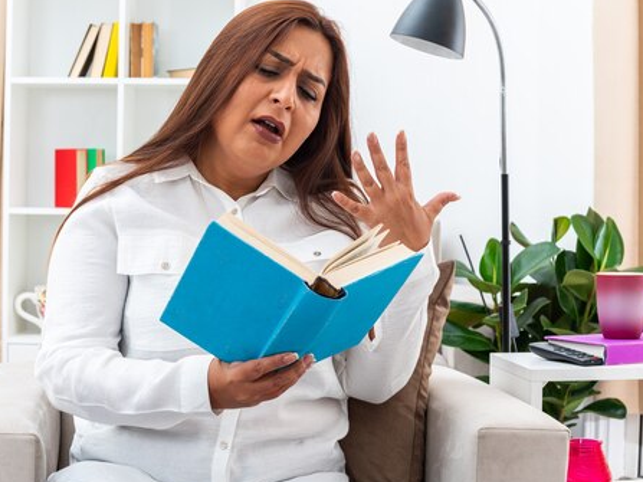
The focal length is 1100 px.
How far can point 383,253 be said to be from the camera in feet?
4.37

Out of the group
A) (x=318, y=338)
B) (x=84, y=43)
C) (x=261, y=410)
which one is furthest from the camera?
(x=84, y=43)

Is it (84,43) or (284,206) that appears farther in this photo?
(84,43)

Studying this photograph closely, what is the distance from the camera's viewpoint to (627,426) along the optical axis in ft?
11.1

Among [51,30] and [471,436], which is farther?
[51,30]

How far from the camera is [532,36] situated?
3.83 m

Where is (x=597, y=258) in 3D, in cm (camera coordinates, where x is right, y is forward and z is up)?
(75, 302, -5)

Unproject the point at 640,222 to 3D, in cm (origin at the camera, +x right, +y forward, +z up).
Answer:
(95, 332, 6)

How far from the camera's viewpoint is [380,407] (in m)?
1.74

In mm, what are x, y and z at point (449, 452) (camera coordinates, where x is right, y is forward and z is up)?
(191, 1653, -315)

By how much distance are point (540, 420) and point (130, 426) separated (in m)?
0.58

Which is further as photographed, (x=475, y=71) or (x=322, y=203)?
(x=475, y=71)

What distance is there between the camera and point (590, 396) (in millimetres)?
3130

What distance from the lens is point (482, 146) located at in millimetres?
3905

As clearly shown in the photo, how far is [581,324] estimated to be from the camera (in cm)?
303

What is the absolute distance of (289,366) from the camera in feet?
4.41

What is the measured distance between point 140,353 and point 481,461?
0.50m

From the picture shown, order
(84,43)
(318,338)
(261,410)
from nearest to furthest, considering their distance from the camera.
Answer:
(318,338)
(261,410)
(84,43)

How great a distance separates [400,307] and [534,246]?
4.94 ft

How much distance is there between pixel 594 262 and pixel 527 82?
0.99 meters

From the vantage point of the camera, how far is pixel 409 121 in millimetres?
3913

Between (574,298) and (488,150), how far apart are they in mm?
965

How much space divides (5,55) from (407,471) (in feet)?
8.97
